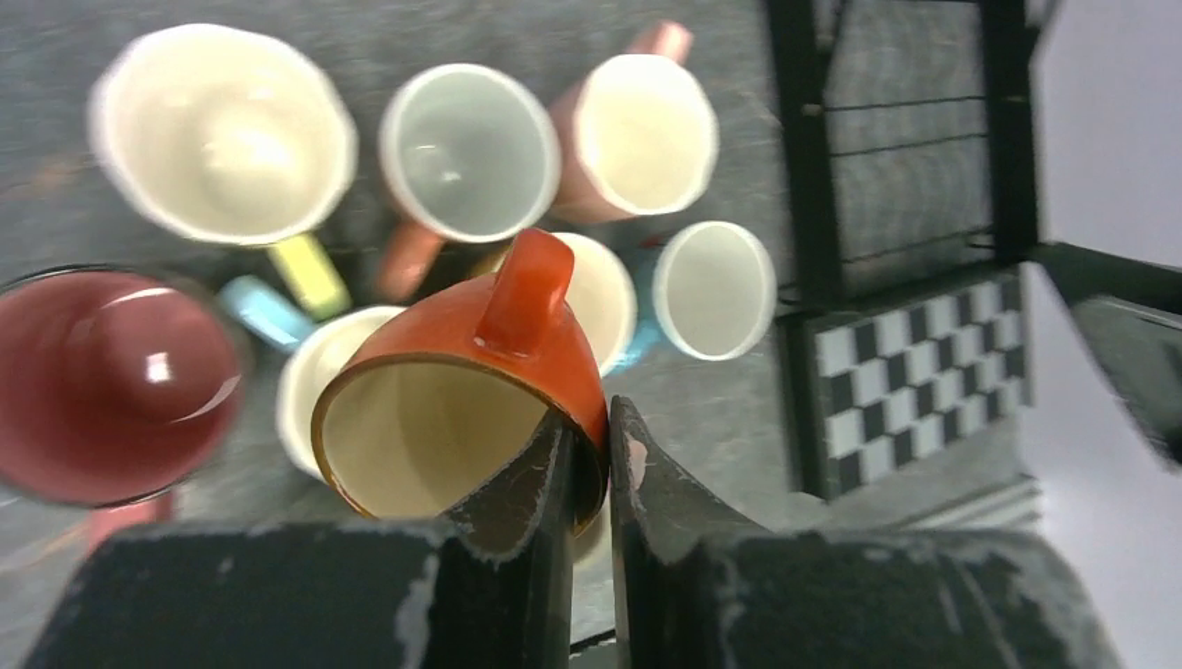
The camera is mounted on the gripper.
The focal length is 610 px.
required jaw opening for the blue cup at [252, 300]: 0.7 inches.
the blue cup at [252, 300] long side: 1.5 inches.
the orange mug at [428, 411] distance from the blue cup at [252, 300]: 5.5 inches.
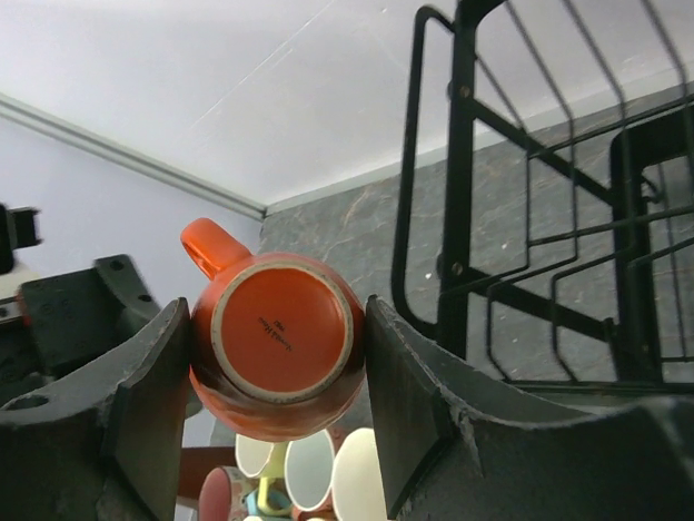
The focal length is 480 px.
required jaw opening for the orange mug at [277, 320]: 1.8 inches.
